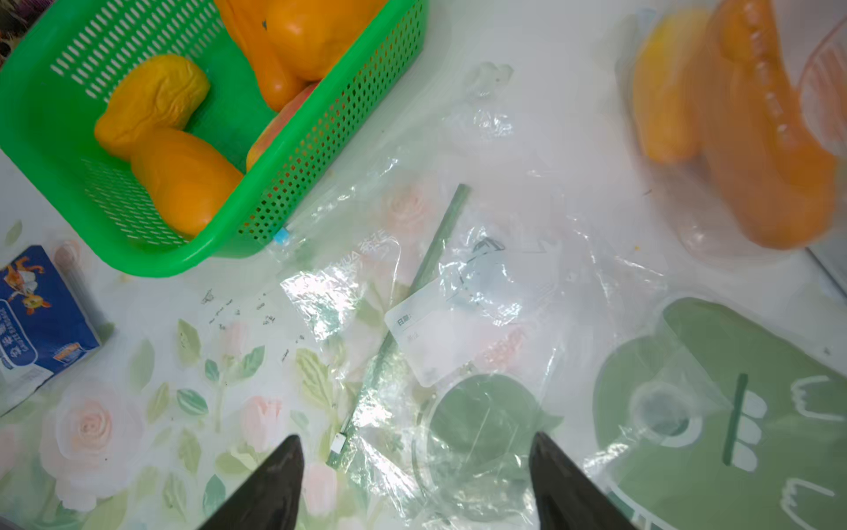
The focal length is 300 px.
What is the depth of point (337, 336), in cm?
27.6
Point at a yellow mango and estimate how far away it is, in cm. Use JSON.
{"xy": [163, 91], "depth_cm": 29.1}
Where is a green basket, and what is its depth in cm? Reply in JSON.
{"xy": [92, 39], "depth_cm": 27.2}
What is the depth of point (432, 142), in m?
0.303
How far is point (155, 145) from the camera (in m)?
0.252
